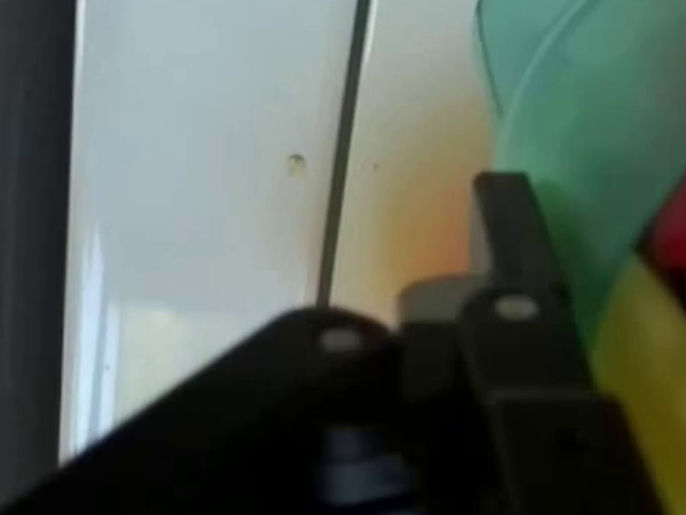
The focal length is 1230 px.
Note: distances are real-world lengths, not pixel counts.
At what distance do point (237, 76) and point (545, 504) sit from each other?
0.292 metres

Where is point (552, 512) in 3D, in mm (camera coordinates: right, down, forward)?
(15, 18, 92)

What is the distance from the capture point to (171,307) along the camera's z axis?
16.05 inches

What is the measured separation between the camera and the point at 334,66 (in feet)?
1.215

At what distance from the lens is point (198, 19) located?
36.4 cm

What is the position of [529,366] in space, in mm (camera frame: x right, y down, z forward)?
(18, 10, 119)

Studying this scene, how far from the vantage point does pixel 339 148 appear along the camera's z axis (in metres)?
0.384

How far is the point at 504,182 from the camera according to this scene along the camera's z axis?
0.539 feet

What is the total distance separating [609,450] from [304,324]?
0.035 metres

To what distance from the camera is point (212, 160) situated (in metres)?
0.384

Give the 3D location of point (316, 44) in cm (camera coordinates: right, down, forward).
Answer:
(-0.8, -6.5, 36.7)

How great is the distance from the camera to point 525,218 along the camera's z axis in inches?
6.01

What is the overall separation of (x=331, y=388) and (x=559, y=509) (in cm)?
2.9

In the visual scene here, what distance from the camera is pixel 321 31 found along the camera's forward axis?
1.199ft

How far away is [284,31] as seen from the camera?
0.365 meters
